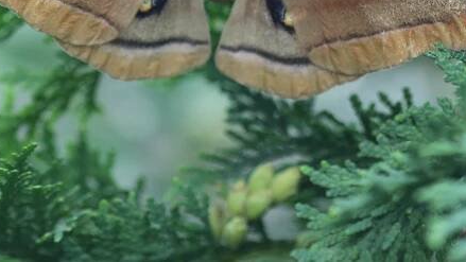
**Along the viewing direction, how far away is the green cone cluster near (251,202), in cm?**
I'd estimate 32.3 centimetres.

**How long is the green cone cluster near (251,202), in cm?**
I'd say 2.7 centimetres.

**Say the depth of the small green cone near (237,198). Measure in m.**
Somewhere near 0.324 metres.

